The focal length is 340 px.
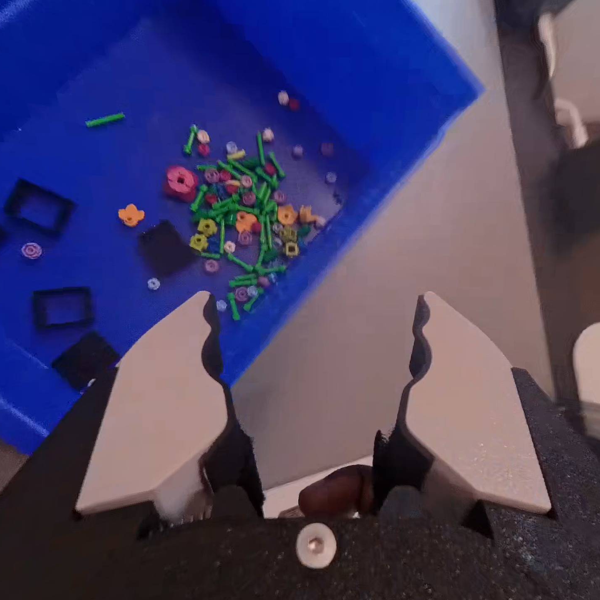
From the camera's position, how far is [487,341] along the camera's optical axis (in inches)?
3.72

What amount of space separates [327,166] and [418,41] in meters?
0.099

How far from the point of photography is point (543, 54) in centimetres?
29.9

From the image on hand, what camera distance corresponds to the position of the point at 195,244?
23.4cm

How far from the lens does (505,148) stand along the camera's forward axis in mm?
288

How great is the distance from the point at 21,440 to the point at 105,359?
6.1 cm

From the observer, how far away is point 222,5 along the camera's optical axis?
25.1 cm

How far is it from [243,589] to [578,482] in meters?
0.062

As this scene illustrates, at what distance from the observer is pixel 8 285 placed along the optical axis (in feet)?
0.736

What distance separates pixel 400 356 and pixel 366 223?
144mm

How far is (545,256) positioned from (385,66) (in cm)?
21.7

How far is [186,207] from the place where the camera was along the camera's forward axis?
0.243m

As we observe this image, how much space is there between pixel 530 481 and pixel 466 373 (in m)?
0.029

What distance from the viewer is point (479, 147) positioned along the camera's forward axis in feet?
0.933

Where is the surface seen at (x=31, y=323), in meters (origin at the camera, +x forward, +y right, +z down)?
(0.225, -0.168, 0.016)

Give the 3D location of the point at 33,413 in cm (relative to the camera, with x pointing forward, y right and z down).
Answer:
(18.7, -14.0, 6.1)

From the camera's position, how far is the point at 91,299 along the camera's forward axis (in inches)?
9.07

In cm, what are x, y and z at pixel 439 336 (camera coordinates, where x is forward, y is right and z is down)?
(9.7, 4.2, 1.1)
